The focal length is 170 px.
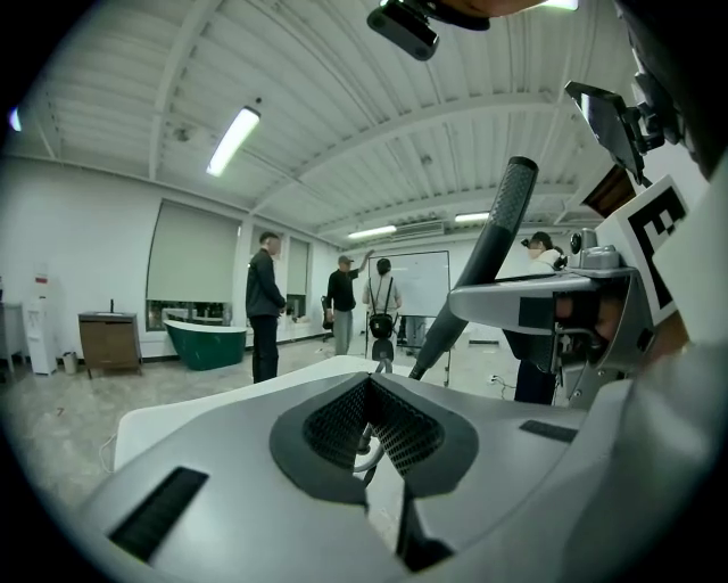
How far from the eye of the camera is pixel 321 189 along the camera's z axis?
2.566 metres

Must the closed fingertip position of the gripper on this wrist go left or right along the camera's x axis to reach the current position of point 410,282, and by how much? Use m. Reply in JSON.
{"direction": "right", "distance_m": 0.605}

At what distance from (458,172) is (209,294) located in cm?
445.6

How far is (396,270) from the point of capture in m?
2.413

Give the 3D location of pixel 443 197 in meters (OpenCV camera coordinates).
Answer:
(1.332, -1.578, 2.604)

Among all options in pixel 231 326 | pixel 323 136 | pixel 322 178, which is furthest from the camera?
pixel 231 326

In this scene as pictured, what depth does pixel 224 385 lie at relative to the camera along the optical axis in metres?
1.458

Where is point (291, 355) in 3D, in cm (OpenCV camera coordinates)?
(-133.2, 120.6, 284.4)

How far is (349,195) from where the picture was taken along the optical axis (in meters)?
2.766

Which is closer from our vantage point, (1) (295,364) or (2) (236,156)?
(2) (236,156)

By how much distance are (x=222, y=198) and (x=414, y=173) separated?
3145 mm

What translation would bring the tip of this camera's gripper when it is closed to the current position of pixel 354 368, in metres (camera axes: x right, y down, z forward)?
(-0.093, 0.550, 1.123)

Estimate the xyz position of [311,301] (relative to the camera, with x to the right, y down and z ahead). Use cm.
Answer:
(-138.7, 30.7, 424.5)

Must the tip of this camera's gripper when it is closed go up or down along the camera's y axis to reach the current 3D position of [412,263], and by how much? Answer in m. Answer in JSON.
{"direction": "up", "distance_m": 0.406}

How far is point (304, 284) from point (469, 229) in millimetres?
4355

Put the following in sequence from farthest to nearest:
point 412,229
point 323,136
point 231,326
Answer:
point 412,229, point 231,326, point 323,136

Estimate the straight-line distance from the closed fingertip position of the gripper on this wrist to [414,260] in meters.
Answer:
2.321

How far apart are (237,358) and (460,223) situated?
5127mm

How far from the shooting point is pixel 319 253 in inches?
176.38

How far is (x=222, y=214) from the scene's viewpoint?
2.416 m

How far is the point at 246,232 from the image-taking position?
281.4 centimetres

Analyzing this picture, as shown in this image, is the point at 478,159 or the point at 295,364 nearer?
the point at 478,159

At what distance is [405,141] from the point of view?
163.1cm

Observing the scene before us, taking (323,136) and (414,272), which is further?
(414,272)

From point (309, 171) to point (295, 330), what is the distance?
327.4 cm

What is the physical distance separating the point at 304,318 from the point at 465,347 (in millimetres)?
3695

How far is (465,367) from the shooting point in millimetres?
2248
